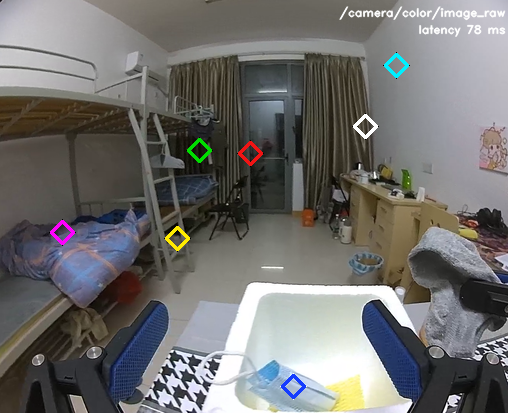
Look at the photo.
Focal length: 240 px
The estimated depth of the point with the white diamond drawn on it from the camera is 3.28 m.
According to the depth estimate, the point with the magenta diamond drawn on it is 1.25 m from the camera.
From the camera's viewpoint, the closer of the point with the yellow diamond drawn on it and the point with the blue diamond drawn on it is the point with the blue diamond drawn on it.
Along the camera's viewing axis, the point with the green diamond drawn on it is 3.70 m out.
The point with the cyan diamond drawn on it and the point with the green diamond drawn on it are 3.15 m apart.
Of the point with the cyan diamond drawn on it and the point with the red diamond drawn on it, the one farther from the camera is the point with the red diamond drawn on it.
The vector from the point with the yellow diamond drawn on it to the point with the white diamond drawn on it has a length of 3.15 m.
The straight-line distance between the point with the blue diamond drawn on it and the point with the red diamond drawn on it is 3.83 m.
